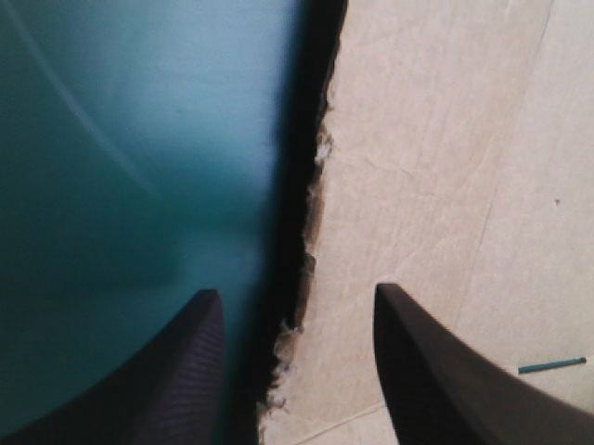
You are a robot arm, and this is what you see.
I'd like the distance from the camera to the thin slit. I'd say 10.2 inches.
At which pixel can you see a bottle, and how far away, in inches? This photo doesn't show any bottle.
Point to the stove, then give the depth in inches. I can't find the stove in this picture.
